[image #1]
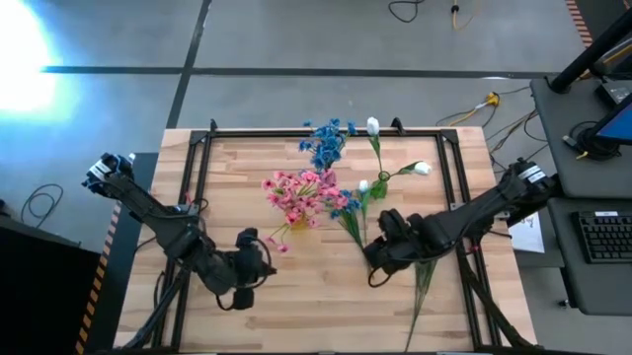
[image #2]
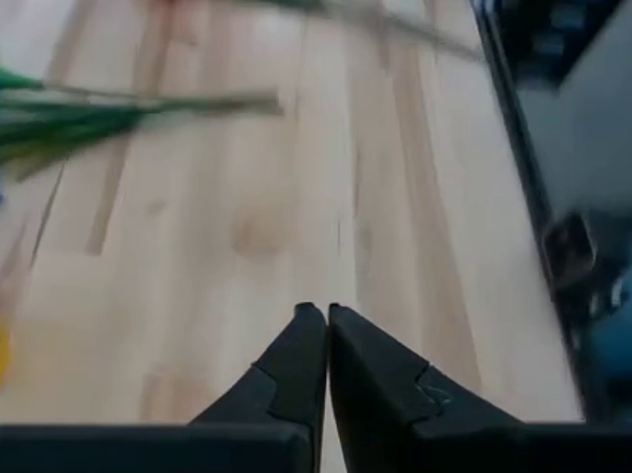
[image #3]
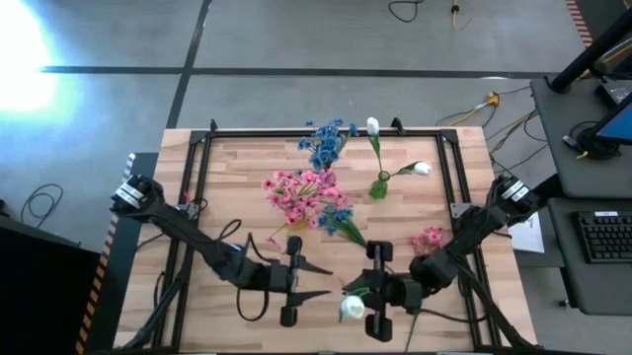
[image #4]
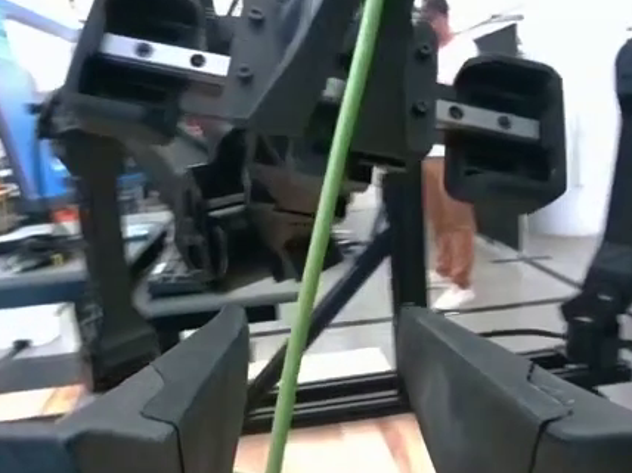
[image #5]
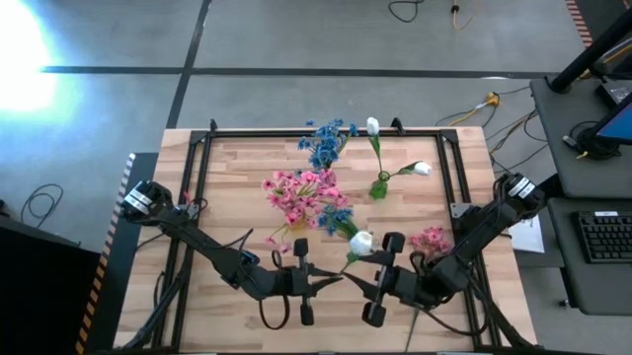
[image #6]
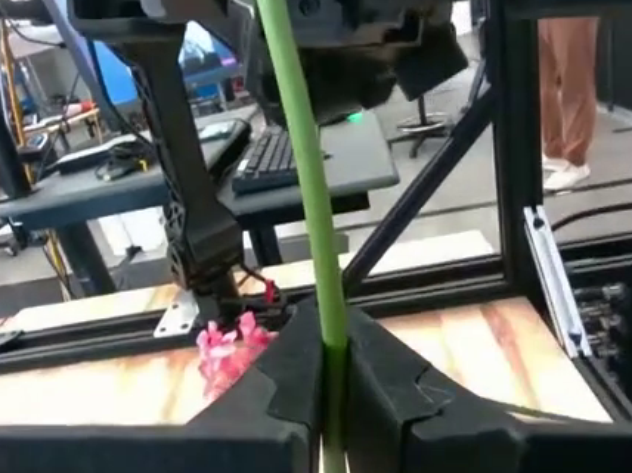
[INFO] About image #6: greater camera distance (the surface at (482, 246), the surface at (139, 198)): the surface at (139, 198)
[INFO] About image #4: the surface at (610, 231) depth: 542 mm
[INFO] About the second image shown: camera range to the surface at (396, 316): 328 mm
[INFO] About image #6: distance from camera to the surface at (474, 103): 467 mm
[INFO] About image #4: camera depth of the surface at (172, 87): 182 mm
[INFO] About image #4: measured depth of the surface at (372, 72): 151 mm
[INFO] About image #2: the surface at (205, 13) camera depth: 463 mm
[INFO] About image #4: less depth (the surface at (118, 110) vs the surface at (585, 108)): the surface at (118, 110)
